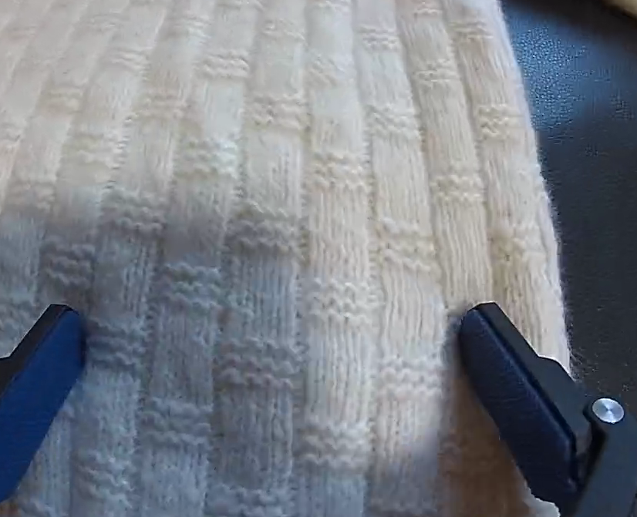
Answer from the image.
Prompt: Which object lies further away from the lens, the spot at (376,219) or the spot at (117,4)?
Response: the spot at (117,4)

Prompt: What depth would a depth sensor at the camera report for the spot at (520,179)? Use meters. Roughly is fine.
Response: roughly 0.13 m

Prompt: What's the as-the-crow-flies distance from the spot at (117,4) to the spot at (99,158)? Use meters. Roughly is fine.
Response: roughly 0.07 m

